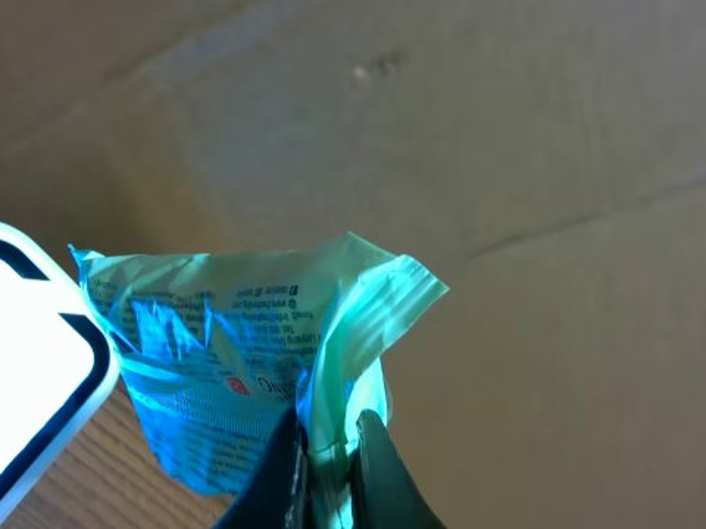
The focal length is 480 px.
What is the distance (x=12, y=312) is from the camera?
16.4 cm

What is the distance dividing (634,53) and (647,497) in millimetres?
273

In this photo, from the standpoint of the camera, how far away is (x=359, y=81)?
0.20 metres

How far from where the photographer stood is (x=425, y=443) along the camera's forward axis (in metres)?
0.31

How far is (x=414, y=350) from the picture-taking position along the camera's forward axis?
10.66 inches

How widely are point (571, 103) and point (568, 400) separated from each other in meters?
0.17

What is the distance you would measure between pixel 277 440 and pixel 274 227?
0.564 ft

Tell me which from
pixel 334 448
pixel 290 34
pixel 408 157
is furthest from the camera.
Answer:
pixel 408 157

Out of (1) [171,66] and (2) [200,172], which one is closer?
(1) [171,66]

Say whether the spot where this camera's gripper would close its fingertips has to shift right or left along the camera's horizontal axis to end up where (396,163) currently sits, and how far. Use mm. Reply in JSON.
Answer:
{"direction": "right", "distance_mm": 24}

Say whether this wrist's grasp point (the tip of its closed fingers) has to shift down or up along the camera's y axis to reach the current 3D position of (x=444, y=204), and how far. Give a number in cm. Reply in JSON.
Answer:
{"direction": "up", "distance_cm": 6.2}

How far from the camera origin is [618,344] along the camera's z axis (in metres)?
0.25

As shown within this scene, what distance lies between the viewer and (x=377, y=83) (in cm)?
19.8

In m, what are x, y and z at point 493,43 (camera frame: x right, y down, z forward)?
(0.054, -0.085, 0.185)

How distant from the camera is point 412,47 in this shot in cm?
19.0

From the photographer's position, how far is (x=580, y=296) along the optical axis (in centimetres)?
23.9

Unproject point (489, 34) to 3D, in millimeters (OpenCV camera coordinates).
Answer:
(52, -88, 184)

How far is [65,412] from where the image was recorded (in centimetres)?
17.5

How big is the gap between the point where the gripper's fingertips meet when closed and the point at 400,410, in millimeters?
213

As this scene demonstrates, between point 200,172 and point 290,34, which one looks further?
point 200,172

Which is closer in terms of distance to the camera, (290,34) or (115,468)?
(290,34)

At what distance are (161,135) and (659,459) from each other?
0.33 m

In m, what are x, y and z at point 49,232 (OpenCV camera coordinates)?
(-0.170, -0.018, 0.258)

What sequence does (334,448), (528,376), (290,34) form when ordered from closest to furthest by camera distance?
(334,448)
(290,34)
(528,376)

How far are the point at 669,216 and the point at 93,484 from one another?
31.8cm

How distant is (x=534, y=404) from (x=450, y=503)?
111 millimetres

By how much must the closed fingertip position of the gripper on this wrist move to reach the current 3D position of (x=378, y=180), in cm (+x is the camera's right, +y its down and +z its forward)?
(1.7, -7.3, 12.6)
